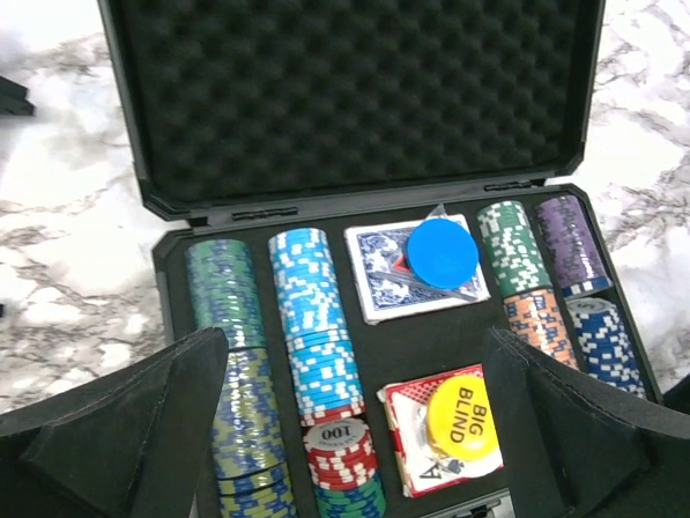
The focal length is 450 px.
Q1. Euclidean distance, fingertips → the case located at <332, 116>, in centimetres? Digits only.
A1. 21.5

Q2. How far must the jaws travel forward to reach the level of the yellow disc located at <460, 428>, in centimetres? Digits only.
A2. 2.5

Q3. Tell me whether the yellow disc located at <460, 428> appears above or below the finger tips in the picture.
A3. below

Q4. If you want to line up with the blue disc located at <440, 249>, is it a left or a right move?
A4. right

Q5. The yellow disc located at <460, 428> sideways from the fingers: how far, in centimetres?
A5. right by 5.8

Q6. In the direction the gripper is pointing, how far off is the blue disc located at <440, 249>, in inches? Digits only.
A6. 5.1

